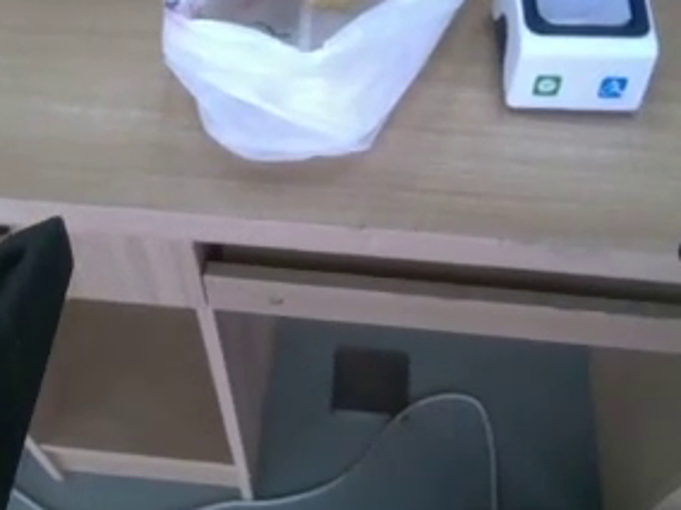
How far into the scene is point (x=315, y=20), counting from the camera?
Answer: 62.7 cm
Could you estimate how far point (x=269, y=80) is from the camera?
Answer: 48.7 cm
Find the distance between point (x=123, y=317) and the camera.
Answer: 114.5 cm
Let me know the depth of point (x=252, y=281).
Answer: 60.4 cm
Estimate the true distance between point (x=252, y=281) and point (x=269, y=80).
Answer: 17.4 cm
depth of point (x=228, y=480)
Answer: 110.5 cm
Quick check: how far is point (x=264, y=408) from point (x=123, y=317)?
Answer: 25.4 cm
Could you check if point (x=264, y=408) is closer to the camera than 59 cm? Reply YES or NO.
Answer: NO
